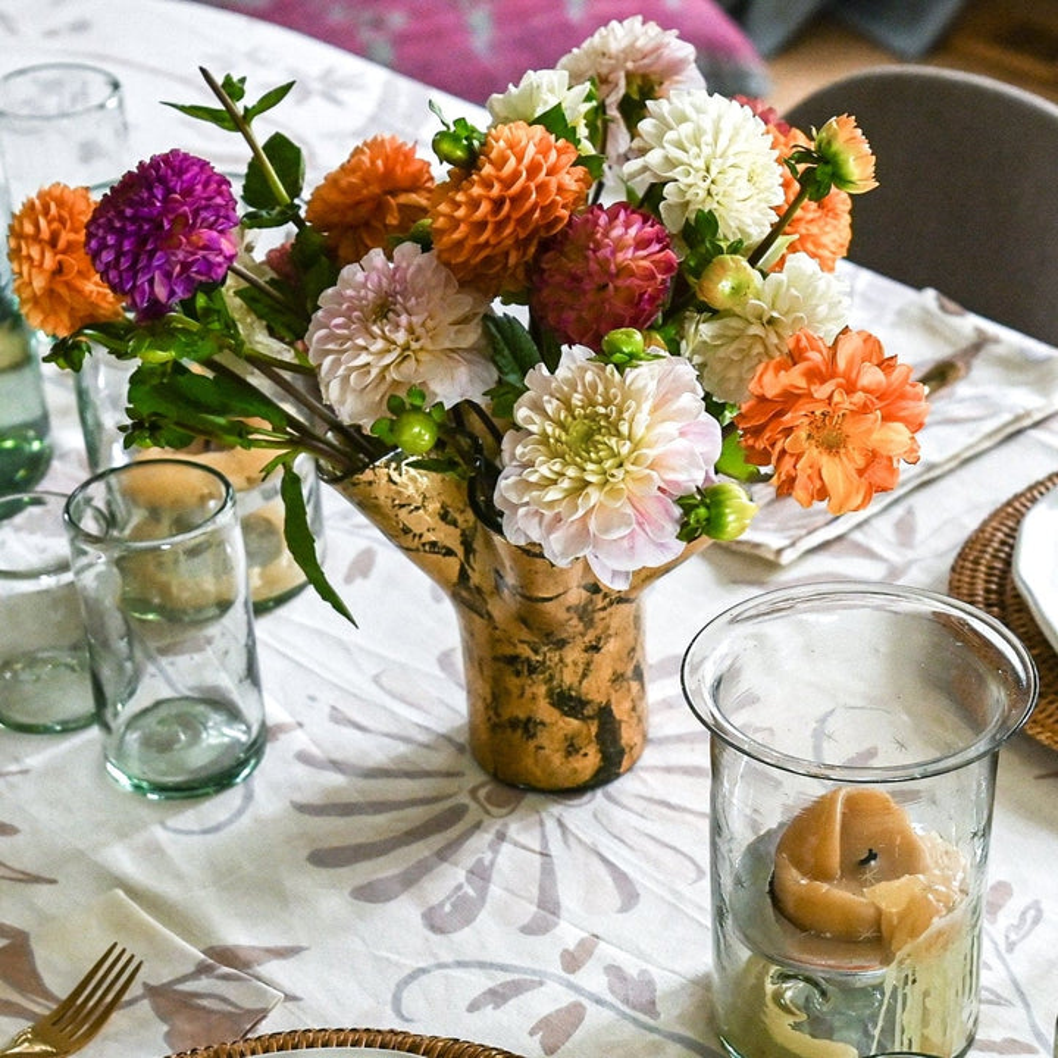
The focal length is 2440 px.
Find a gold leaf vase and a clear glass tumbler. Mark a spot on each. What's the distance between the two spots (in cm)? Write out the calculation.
Gold leaf vase: at (523, 637), depth: about 112.3 cm
Clear glass tumbler: at (169, 628), depth: about 118.8 cm
Gap across the image: about 17.2 cm
Depth gap = 118.8 - 112.3 = 6.5 cm
Distance = sqrt(gap across the image^2 + depth gap^2) = sqrt(17.2^2 + 6.5^2) = 18.4 cm
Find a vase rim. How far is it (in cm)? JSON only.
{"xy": [845, 601], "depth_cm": 105.0}
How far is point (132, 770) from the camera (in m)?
1.200
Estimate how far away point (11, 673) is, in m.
1.260
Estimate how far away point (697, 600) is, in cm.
132.4
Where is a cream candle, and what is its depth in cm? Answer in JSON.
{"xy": [863, 870], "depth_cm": 98.2}
